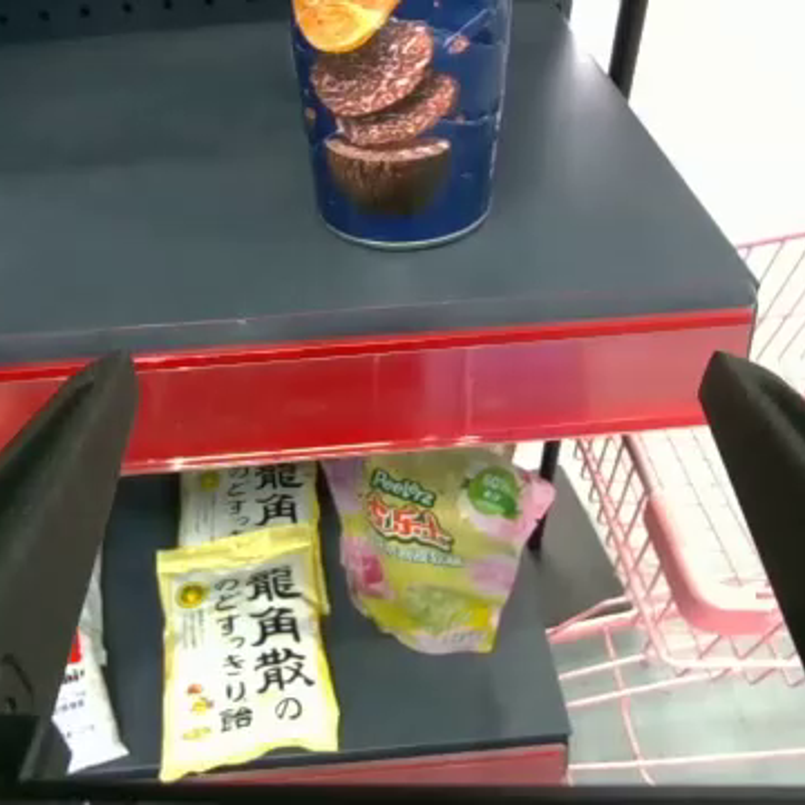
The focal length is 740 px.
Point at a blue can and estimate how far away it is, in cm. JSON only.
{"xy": [399, 63], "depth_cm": 21.1}
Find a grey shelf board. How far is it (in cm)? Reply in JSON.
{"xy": [27, 202], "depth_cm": 29.4}
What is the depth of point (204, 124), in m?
0.327
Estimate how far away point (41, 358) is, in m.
0.235
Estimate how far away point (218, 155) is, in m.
0.307
